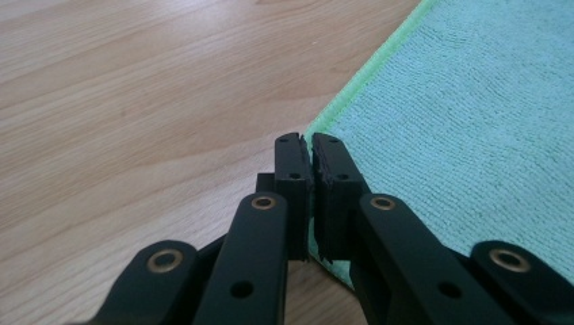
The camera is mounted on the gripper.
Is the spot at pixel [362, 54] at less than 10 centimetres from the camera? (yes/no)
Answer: no
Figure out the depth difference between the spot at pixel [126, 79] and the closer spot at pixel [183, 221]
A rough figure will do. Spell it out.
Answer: two centimetres
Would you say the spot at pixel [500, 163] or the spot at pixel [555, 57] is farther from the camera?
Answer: the spot at pixel [555, 57]
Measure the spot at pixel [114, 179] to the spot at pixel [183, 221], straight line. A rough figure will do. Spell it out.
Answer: three centimetres
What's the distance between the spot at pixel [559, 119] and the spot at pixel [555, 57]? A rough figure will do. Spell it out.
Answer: four centimetres
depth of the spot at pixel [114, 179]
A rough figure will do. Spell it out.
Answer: eleven centimetres
